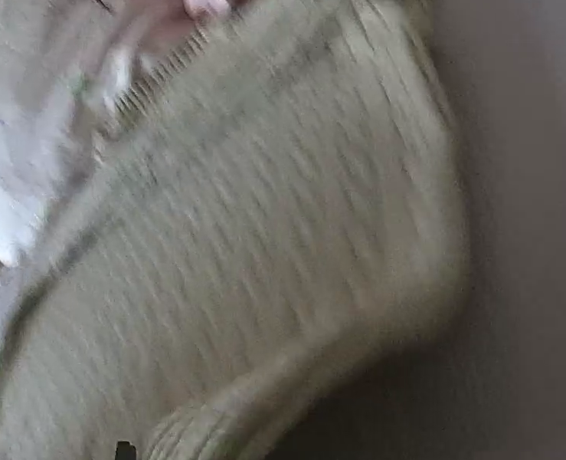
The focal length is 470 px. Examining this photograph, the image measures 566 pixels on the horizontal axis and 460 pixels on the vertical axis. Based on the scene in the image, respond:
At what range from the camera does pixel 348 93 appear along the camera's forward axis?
0.179 m

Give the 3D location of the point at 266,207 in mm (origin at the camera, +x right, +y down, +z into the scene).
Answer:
(-6, -9, 184)

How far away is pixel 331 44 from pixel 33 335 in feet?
1.030

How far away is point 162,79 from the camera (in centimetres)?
40.7

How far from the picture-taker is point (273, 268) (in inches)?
6.28

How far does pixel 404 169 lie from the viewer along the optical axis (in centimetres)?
13.9

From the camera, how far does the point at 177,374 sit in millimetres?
167

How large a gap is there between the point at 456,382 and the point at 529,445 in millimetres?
24

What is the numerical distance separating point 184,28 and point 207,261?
0.355 meters

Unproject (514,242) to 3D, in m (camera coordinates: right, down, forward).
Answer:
(0.064, 0.000, 0.119)

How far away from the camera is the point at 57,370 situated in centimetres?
25.9

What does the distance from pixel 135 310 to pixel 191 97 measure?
6.52 inches

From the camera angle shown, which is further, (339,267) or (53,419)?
(53,419)

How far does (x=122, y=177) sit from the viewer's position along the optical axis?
1.171 ft

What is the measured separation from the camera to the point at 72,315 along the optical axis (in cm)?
29.0

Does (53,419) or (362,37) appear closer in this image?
(362,37)

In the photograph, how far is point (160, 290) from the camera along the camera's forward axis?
8.26 inches

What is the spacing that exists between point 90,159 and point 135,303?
366 mm

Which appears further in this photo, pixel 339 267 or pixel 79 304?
pixel 79 304

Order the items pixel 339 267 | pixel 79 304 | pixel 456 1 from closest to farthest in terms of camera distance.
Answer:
pixel 339 267 < pixel 456 1 < pixel 79 304

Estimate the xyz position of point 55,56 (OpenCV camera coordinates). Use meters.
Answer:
(-0.232, -0.205, 0.455)

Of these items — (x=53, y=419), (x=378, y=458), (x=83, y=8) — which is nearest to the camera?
(x=378, y=458)

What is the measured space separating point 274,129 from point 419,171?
93mm
